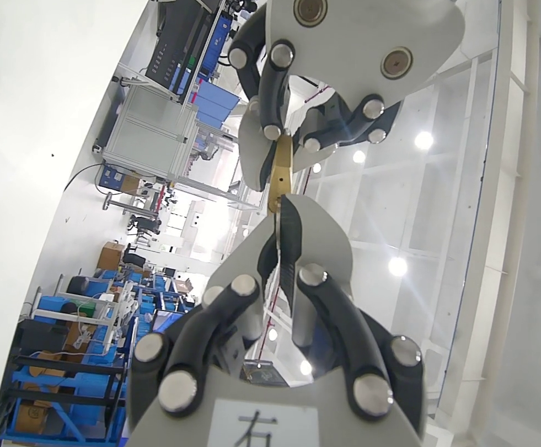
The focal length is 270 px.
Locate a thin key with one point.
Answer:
(278, 228)

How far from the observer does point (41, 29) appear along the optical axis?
0.609 ft

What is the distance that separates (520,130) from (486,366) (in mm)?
2582

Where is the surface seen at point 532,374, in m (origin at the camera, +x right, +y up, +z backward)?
(2.663, -1.547, -2.527)

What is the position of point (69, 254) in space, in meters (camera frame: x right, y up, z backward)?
(-2.242, -0.351, -2.880)

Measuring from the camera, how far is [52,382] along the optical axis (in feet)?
7.216

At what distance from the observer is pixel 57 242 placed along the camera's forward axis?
93.27 inches

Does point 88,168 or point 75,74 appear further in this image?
point 88,168

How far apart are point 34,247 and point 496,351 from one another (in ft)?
12.523

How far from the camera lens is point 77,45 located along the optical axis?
0.247m

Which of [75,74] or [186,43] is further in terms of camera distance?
[186,43]

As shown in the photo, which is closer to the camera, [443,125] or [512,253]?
[512,253]

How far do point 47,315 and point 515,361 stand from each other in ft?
15.396

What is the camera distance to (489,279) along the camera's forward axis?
8.770 feet

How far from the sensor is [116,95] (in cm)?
250.6

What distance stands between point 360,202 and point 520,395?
311.2 centimetres

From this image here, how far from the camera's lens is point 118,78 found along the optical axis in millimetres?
2367

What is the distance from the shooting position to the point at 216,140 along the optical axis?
2.989m
